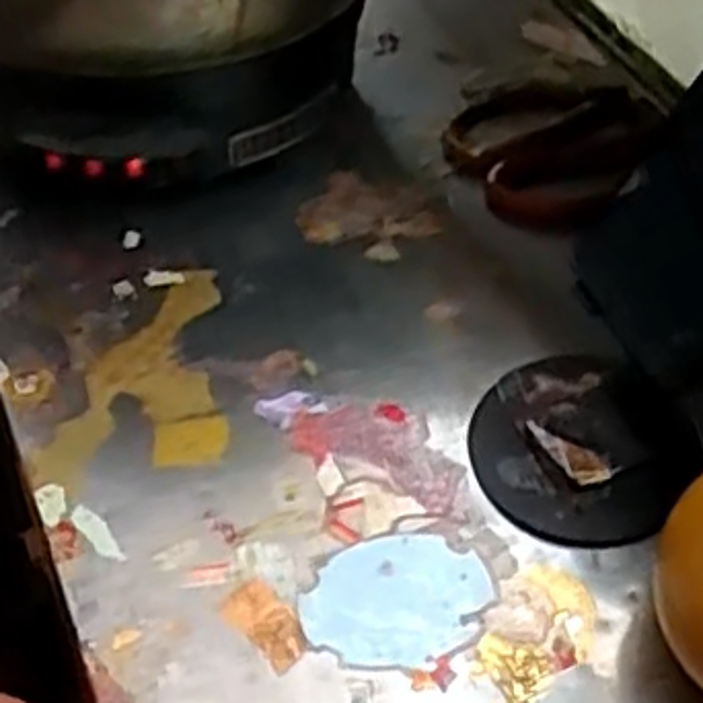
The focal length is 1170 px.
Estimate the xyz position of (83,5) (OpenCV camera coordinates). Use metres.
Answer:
(-0.106, -0.135, 0.479)

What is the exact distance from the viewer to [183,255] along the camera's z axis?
557 millimetres

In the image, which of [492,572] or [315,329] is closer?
[492,572]

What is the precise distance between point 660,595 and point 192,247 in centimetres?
27.6

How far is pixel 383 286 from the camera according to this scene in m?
0.54

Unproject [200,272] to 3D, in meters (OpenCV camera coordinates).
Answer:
(-0.069, -0.036, 0.548)

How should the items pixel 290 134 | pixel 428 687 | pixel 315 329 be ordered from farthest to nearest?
pixel 290 134 → pixel 315 329 → pixel 428 687

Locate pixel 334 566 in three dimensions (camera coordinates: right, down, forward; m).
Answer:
(-0.007, 0.081, 0.438)

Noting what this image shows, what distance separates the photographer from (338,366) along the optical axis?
0.51m

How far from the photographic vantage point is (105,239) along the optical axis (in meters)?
0.56

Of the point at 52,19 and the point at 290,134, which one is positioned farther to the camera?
the point at 290,134

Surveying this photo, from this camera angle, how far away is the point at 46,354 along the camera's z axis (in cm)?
51.6

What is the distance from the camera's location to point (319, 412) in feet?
1.60

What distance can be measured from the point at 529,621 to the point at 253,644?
0.10 metres

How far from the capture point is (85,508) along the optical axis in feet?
1.50

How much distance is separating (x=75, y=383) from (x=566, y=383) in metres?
0.21

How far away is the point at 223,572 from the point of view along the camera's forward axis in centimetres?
43.7

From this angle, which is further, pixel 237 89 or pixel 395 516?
pixel 237 89

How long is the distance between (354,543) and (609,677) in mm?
107

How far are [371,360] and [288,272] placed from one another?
0.07 metres

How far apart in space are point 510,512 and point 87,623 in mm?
166

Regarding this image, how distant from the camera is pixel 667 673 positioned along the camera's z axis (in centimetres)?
40.9

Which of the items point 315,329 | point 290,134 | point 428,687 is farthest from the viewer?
point 290,134
